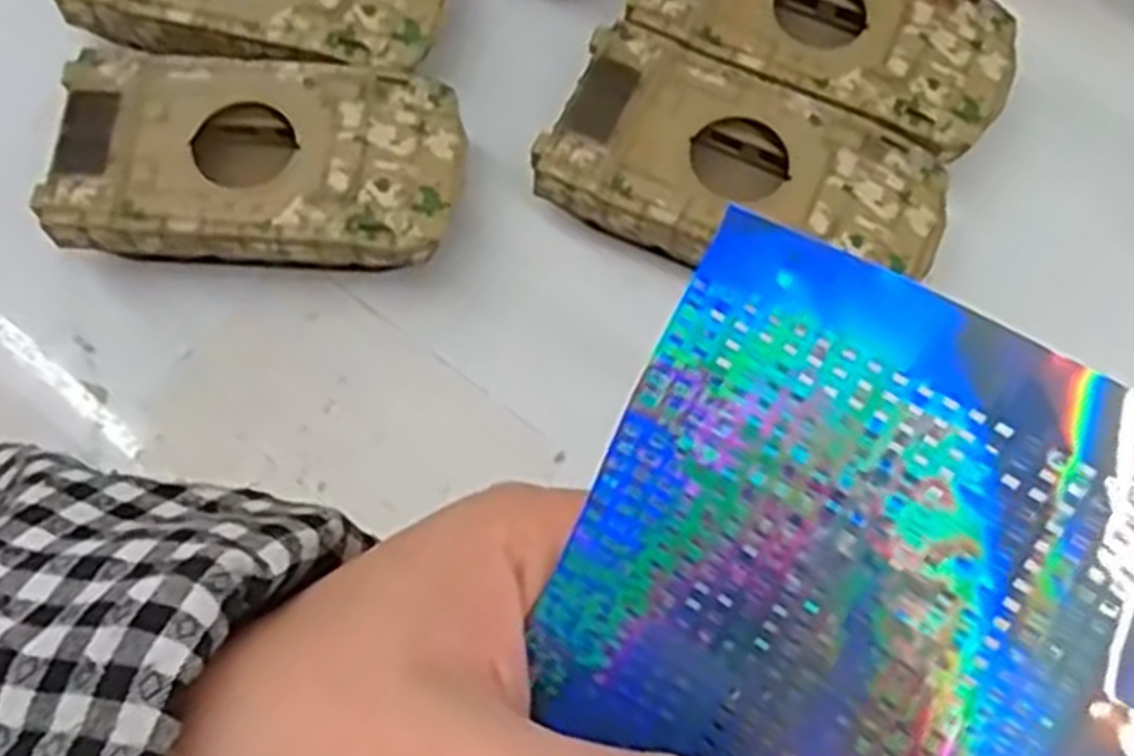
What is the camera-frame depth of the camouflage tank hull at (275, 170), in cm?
27.6
